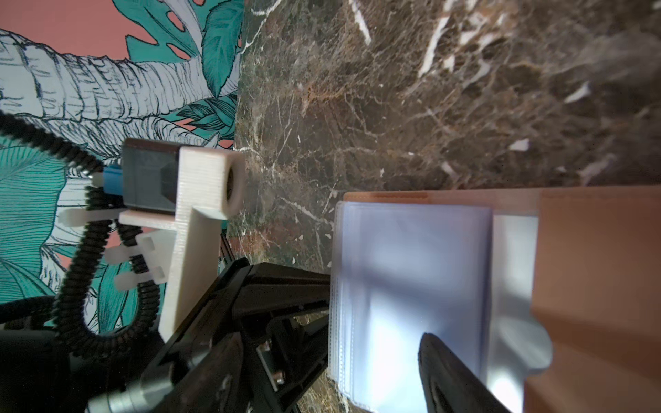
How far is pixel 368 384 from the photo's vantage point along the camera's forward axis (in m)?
0.112

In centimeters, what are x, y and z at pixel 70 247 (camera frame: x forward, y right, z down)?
(42.5, -47.4, 5.7)

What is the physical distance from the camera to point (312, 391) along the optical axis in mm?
224

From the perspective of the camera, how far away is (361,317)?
0.114 m

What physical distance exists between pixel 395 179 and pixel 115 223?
15.3cm

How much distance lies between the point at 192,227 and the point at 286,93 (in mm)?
209

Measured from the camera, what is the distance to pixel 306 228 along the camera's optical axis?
232mm

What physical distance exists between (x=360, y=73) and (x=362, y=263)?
0.420 ft

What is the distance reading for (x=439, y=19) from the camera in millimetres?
118

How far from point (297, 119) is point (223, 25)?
350 mm

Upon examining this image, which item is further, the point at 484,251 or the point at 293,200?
the point at 293,200

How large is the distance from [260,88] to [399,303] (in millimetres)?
344

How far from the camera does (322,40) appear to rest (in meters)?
0.206

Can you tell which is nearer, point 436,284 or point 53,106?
point 436,284

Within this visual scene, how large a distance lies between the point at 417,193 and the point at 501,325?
2.62 inches

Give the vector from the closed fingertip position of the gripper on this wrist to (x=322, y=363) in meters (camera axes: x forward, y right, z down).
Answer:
(0.038, -0.002, 0.029)

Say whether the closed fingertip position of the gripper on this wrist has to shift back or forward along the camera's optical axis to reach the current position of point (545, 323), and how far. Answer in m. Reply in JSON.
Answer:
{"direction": "back", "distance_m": 0.019}

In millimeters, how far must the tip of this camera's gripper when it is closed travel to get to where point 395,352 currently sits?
34

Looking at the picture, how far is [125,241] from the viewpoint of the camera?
11.8 cm

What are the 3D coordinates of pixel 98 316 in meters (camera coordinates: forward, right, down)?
(0.473, -0.469, 0.194)

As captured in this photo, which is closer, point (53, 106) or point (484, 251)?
point (484, 251)

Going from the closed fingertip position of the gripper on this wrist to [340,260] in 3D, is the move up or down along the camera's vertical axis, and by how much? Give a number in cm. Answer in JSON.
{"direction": "up", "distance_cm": 2.8}

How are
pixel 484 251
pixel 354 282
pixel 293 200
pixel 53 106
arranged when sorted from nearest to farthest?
pixel 484 251
pixel 354 282
pixel 293 200
pixel 53 106

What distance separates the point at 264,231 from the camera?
328mm

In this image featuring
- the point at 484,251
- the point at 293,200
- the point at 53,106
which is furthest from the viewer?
the point at 53,106

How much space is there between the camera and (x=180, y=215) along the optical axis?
0.105 m

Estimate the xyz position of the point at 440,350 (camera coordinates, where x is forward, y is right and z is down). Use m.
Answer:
(0.080, 0.039, 0.044)
